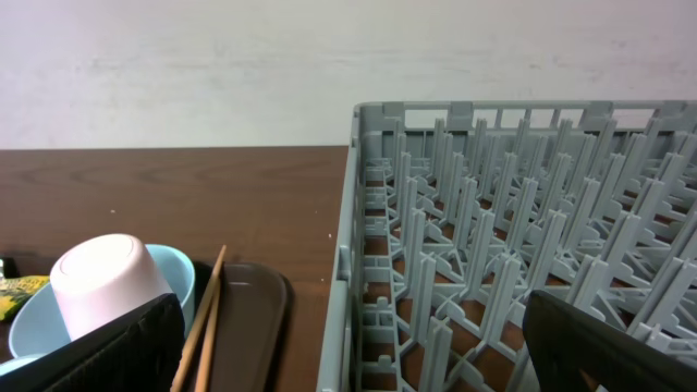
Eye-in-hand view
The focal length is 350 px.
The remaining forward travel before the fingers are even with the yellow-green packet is 18.0 cm.
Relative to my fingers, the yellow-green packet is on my left.
